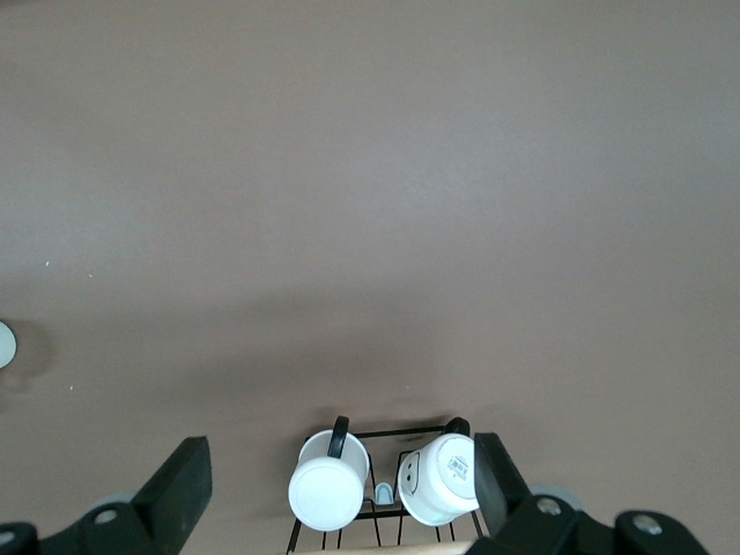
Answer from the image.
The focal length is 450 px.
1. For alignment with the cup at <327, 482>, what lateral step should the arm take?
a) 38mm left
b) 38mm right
a
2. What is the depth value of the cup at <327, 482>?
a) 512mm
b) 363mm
a
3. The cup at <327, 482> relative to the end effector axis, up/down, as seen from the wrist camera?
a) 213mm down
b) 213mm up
a
